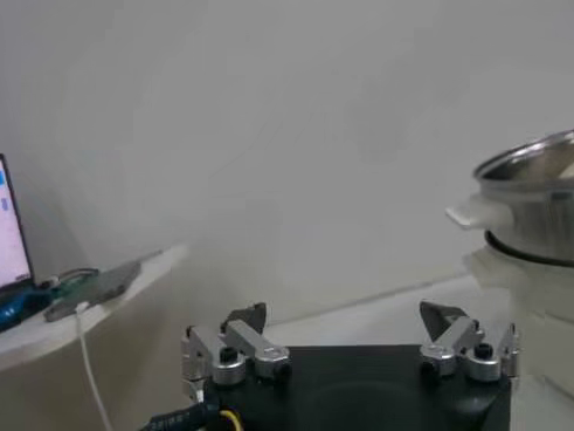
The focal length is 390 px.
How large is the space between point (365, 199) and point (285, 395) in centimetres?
56.8

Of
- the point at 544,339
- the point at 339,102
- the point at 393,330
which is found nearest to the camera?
the point at 544,339

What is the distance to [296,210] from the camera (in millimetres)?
715

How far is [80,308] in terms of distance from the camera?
40.7 centimetres

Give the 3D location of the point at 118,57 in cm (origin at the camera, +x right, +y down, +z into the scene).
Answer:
(-30.4, -28.6, 72.9)

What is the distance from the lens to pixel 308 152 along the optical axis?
69.1 centimetres

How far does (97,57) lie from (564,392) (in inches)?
33.86

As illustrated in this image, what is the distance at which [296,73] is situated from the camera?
0.669m

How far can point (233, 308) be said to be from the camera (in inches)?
30.65

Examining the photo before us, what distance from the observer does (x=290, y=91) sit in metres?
0.677

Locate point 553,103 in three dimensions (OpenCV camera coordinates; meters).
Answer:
(0.440, -0.185, 0.591)

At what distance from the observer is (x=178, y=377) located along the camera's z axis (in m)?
0.833

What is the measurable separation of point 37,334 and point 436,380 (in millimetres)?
382

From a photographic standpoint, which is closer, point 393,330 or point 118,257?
point 393,330

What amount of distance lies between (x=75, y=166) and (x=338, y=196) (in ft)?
1.702

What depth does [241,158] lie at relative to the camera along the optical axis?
718 millimetres

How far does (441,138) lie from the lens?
0.639 metres

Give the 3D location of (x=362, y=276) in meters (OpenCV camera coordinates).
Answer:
(0.144, 0.115, 0.714)

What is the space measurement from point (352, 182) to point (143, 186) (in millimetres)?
403

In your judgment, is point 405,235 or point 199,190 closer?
point 405,235

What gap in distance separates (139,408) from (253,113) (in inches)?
26.72

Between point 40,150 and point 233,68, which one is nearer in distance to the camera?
point 233,68

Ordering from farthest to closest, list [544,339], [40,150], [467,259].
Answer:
[40,150], [467,259], [544,339]
